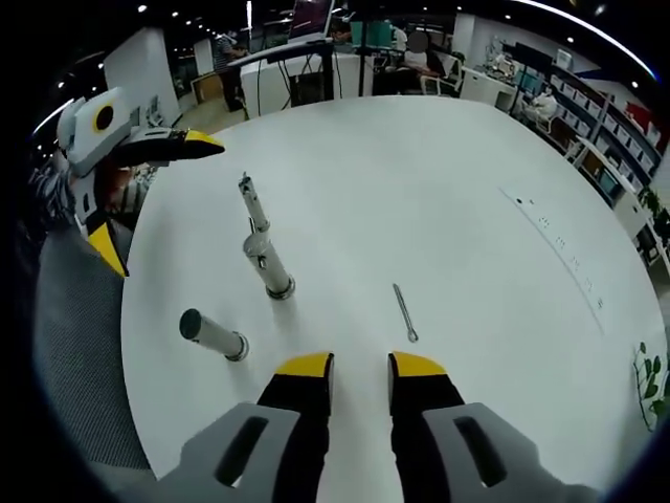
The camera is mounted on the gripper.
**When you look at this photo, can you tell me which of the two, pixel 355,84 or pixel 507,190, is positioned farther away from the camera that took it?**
Pixel 355,84

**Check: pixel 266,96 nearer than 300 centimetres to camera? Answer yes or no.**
Yes

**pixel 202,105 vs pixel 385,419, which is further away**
Pixel 202,105

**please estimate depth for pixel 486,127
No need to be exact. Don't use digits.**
Forty-four centimetres

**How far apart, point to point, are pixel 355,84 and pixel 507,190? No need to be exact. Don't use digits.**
One hundred seventy-nine centimetres

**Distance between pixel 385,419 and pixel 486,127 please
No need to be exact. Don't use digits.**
Sixty-seven centimetres

